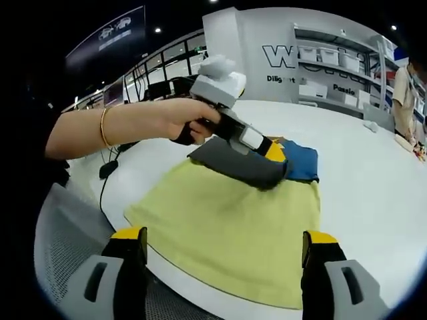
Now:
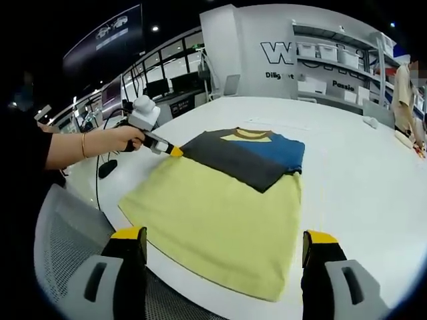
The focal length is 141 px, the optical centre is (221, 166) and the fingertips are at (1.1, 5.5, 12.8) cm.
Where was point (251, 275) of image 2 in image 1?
[261, 283]
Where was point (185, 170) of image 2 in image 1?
[193, 176]
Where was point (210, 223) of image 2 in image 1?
[220, 231]
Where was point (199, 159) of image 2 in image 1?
[211, 165]
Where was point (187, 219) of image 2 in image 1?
[195, 227]
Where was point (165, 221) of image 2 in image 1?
[172, 230]
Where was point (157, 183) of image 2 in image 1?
[164, 190]
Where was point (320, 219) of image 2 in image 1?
[333, 226]
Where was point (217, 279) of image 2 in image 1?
[223, 286]
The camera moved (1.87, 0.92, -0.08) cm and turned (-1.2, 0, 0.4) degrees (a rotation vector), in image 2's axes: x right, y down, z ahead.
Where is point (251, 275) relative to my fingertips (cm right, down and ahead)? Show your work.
Match in image 1: (261, 283)
Lens distortion: too large to triangulate
Estimated depth ≈ 13.7 cm
Right of the camera ≈ 3.8 cm
Down from the camera ≈ 13.9 cm
Offset = (right, down, depth) - fingertips = (3.8, 13.9, 13.7) - (1.1, 5.5, 12.8) = (2.7, 8.4, 0.9) cm
Between the fingers? no
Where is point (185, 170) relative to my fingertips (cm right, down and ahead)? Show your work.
Match in image 1: (193, 176)
Lens distortion: small
Corrected for the turn = (193, 176) rotated by (1.2, 0, -0.4) degrees = (193, 173)
Disparity in x = 193 - 185 = 8 px, too small to triangulate
Estimated depth ≈ 33.9 cm
Right of the camera ≈ -8.9 cm
Down from the camera ≈ 0.8 cm
Offset = (right, down, depth) - fingertips = (-8.9, 0.8, 33.9) - (1.1, 5.5, 12.8) = (-10.0, -4.7, 21.1) cm
Between the fingers? no
